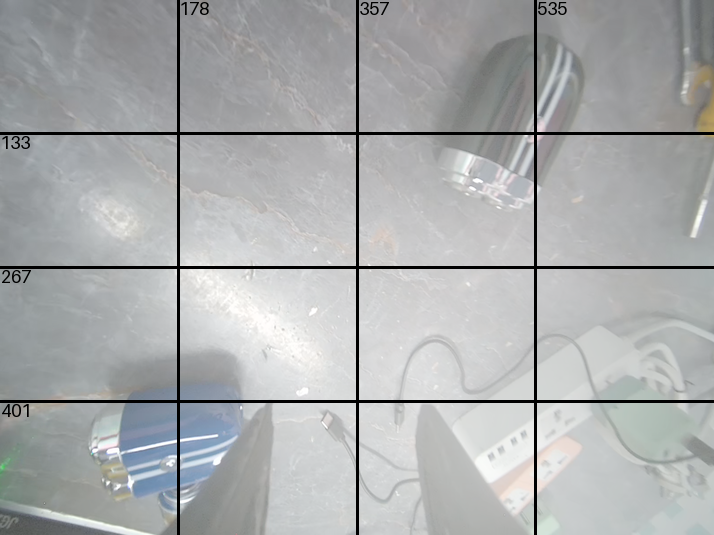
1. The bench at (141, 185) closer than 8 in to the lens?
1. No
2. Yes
2
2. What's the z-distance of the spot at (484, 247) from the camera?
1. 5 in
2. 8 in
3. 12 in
2
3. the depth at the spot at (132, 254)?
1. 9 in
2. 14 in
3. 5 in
3
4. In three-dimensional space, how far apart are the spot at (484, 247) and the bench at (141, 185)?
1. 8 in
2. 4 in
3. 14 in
1
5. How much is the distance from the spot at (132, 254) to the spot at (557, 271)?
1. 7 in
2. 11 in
2
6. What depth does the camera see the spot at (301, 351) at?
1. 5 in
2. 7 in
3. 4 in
2
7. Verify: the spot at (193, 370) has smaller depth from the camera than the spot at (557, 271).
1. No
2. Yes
2
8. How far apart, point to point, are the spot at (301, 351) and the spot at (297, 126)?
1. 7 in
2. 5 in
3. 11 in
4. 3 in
2
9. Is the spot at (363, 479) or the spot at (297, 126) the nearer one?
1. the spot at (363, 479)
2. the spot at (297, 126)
2
